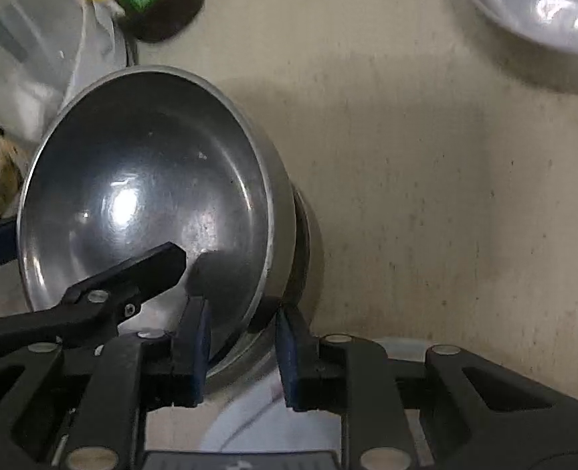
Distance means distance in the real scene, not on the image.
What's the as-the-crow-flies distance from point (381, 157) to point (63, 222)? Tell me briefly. Just about 151 mm.
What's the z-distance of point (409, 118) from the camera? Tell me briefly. Estimated at 244 mm.
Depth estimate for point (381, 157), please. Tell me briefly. Roughly 243 mm from the viewpoint.
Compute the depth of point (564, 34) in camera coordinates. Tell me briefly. It's roughly 197 mm from the lens.
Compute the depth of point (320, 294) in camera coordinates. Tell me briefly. Estimated at 232 mm.
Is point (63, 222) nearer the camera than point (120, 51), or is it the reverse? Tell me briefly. Point (63, 222) is closer to the camera.
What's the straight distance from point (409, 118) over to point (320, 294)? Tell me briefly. Roughly 98 mm in a straight line.
